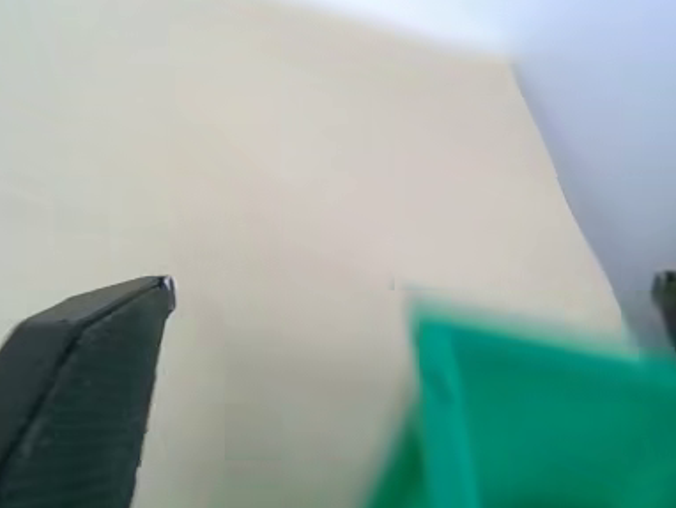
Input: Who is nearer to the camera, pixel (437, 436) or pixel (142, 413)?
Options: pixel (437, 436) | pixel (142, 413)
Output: pixel (142, 413)
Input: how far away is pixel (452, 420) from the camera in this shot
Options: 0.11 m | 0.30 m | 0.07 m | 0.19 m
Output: 0.19 m
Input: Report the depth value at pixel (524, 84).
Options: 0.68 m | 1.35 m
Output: 0.68 m
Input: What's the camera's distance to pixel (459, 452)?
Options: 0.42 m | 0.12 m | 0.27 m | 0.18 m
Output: 0.18 m
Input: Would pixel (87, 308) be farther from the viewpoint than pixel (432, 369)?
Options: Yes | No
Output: No
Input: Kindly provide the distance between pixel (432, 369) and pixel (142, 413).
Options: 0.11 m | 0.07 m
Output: 0.11 m
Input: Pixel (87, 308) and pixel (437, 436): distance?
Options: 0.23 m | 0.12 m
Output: 0.12 m
